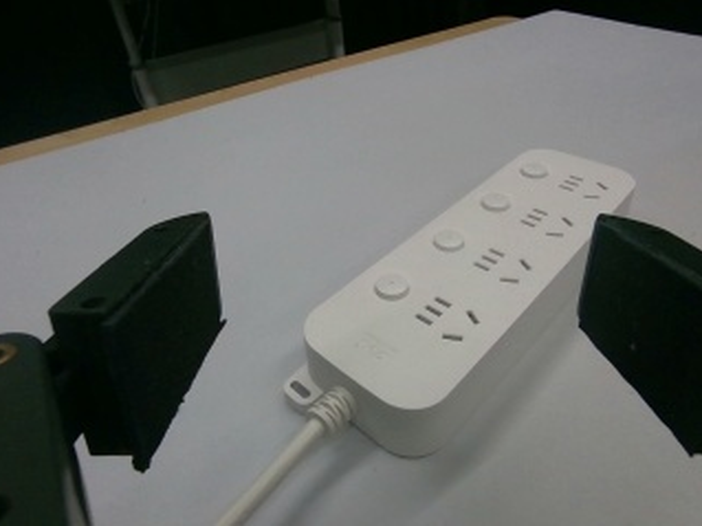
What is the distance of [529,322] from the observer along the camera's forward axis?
0.197 meters

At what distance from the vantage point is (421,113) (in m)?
0.429

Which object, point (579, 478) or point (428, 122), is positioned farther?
point (428, 122)

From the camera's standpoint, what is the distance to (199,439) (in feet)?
0.628

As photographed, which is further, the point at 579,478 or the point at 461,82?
the point at 461,82

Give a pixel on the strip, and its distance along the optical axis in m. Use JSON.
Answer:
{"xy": [474, 289], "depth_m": 0.200}

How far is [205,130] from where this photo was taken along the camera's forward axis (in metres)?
0.441

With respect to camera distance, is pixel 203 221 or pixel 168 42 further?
pixel 168 42

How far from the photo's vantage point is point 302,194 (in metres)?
0.335

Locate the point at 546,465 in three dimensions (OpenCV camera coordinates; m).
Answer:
(0.070, 0.072, 0.168)

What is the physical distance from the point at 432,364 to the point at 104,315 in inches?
4.93

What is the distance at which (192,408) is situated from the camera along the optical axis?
0.668 ft

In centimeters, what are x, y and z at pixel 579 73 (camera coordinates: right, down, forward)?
(23.5, -19.4, 47.7)

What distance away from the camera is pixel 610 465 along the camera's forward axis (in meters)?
0.165

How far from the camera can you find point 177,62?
1.711 metres

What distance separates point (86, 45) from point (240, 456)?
1723 mm

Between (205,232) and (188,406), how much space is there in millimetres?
133

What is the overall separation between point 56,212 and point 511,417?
33.3cm
